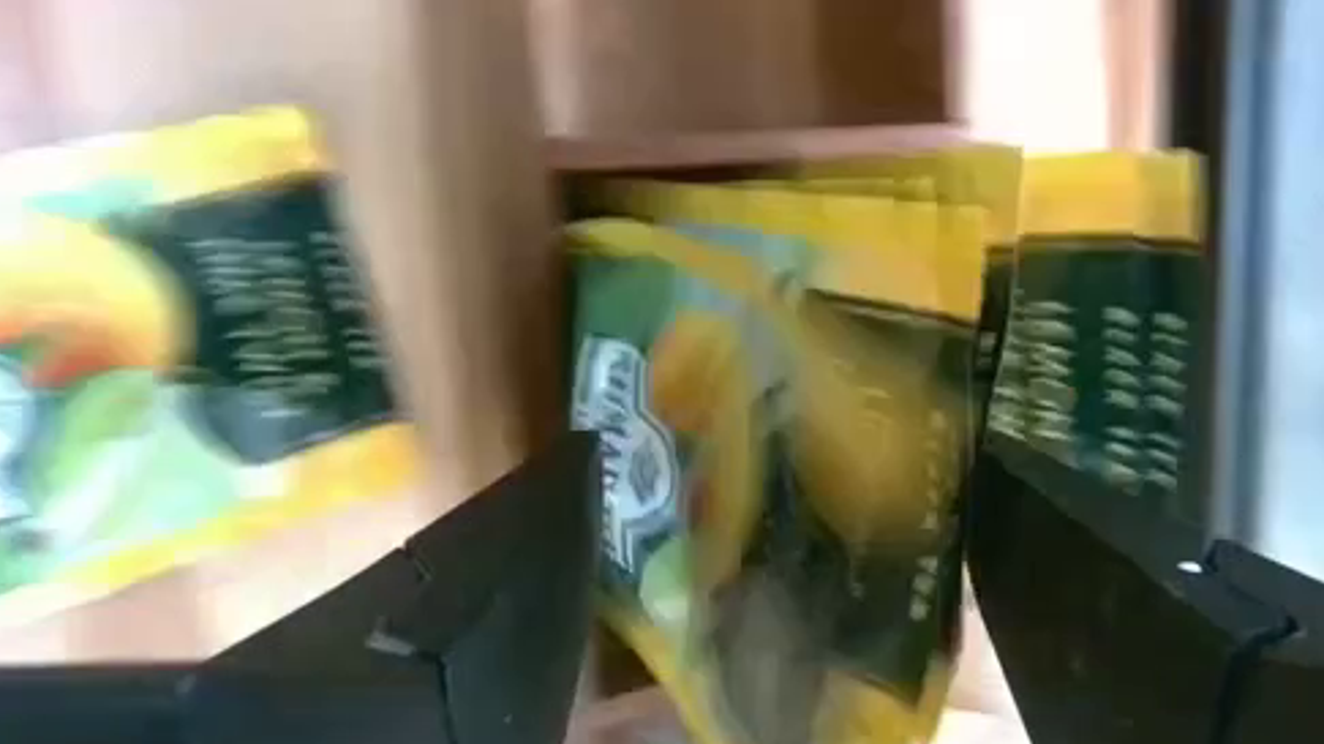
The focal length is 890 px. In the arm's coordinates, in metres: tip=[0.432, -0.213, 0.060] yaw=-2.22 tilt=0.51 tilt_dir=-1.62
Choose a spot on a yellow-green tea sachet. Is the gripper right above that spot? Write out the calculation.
Yellow-green tea sachet: pixel (775, 510)
Where the gripper would land: (801, 480)
Offset right in the image ≈ -0.004 m
Offset up in the image ≈ -0.003 m
Image right, in the arm's axes = (cos(yaw), sin(yaw)) = (cos(-2.22), sin(-2.22)) = (-0.605, -0.797)
Image up, in the arm's axes = (-sin(yaw), cos(yaw)) = (0.797, -0.605)
Move = offset right × image right + offset up × image up = -0.004 × (-0.605, -0.797) + (-0.003) × (0.797, -0.605) = (0.000, 0.005) m
New position = tip + move = (0.432, -0.213) + (0.000, 0.005) = (0.432, -0.208) m
Length of the move = √(0.000² + 0.005²) = 0.005 m
Lined up (within 0.02 m)? 0.005 < 0.02, so yes
